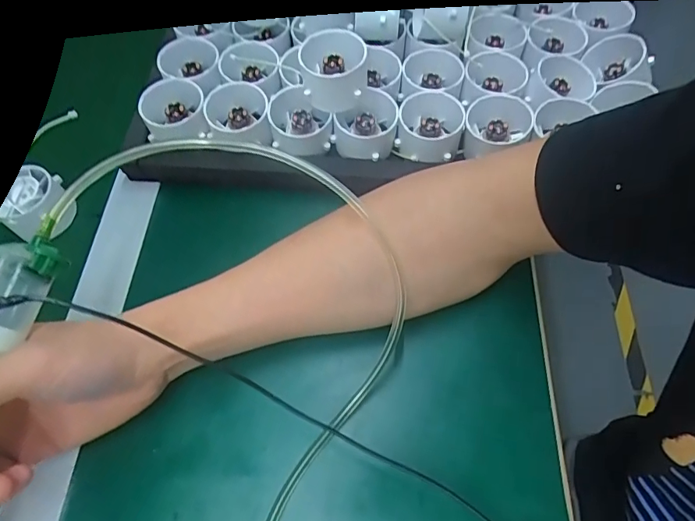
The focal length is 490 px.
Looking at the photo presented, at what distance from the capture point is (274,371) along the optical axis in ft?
1.060

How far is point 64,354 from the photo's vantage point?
0.245 meters

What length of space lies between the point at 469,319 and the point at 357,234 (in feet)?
0.339

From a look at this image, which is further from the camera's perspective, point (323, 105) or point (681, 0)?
point (681, 0)

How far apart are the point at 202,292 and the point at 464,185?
17.1cm

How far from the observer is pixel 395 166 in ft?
1.260

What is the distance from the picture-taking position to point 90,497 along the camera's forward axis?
11.74 inches

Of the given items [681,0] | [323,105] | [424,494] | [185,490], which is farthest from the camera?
[681,0]

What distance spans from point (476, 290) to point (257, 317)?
145 millimetres

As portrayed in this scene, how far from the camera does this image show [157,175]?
1.319 ft

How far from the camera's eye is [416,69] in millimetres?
429

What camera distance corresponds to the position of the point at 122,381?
0.910 feet

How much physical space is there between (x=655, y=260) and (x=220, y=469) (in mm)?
284

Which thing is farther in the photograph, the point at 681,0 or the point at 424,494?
the point at 681,0

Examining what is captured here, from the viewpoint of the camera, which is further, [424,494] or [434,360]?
[434,360]

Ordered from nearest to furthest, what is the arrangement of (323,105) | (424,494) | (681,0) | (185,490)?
(424,494), (185,490), (323,105), (681,0)

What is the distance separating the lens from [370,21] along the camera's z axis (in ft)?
1.306

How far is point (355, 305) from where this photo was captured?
303 millimetres

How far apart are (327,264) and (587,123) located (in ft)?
0.554

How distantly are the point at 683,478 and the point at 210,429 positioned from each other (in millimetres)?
294

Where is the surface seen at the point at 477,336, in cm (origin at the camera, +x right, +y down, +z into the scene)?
(8.9, 5.2, 33.3)

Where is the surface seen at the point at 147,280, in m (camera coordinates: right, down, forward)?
(-0.155, 0.015, 0.378)

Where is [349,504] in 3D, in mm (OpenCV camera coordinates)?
(1, 142, 285)
